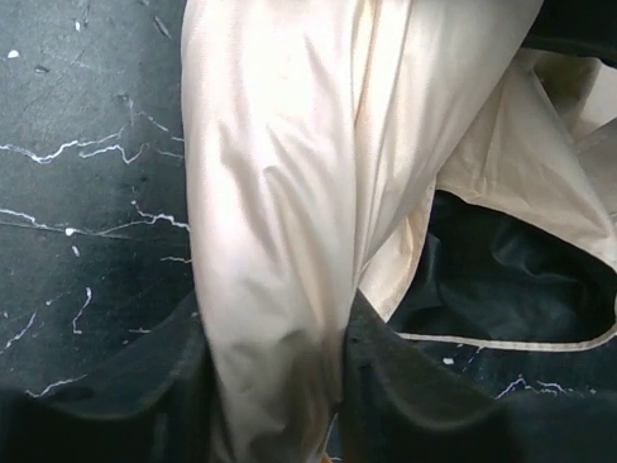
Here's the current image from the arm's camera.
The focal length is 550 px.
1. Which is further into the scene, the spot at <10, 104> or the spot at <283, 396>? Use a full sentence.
In this photo, of the spot at <10, 104> and the spot at <283, 396>, the more distant one is the spot at <10, 104>.
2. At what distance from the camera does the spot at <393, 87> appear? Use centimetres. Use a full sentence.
From the lens, the spot at <393, 87> is about 10.5 cm away.
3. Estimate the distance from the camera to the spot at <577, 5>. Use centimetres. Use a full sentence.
The estimated depth of the spot at <577, 5> from the camera is 11.9 cm.
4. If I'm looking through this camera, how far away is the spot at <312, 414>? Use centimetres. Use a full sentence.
Seen from the camera, the spot at <312, 414> lies at a depth of 11.4 cm.
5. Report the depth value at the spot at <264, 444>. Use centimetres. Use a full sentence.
The z-distance from the camera to the spot at <264, 444> is 11.1 cm.
